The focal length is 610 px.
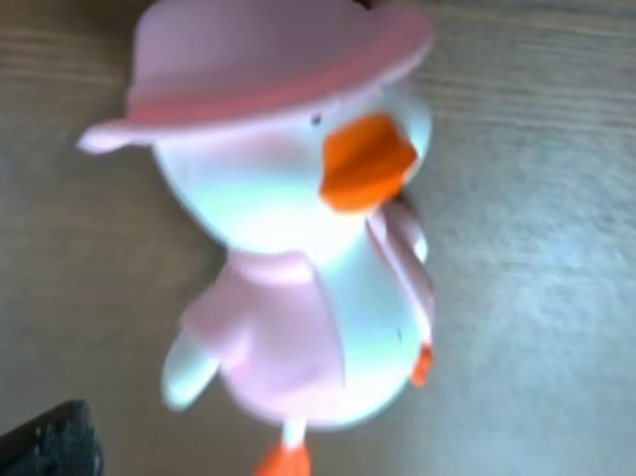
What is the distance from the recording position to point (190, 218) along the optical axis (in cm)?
16.9

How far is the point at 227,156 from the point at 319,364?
4.9 centimetres

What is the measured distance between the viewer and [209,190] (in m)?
0.109

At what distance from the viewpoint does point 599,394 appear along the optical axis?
20.3cm

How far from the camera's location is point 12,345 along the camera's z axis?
0.197 meters

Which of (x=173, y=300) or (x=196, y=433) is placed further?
(x=196, y=433)

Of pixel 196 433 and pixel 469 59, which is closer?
pixel 469 59

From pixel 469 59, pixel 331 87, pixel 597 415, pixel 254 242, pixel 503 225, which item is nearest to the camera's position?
pixel 331 87

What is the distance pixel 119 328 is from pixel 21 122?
6.7 cm

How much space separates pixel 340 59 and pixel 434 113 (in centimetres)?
5.6

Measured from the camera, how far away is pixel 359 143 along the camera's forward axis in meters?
0.106

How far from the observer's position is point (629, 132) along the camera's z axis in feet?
0.488

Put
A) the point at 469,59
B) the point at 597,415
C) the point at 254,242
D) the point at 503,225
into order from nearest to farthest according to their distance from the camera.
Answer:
the point at 254,242
the point at 469,59
the point at 503,225
the point at 597,415

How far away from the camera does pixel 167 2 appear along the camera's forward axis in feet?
0.355

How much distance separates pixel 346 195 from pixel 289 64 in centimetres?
2.4

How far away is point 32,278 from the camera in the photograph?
0.182 metres

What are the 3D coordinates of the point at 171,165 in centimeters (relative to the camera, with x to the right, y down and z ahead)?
(-2.6, -1.3, 11.2)

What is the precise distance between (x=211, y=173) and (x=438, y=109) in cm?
6.7

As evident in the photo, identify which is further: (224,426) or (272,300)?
(224,426)

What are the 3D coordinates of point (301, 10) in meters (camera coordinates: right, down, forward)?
(-0.003, -0.039, 0.104)

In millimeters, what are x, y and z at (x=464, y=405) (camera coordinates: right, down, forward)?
(51, 58, 208)

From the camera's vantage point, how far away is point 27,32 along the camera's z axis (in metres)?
0.143

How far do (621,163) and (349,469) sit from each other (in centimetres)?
14.6
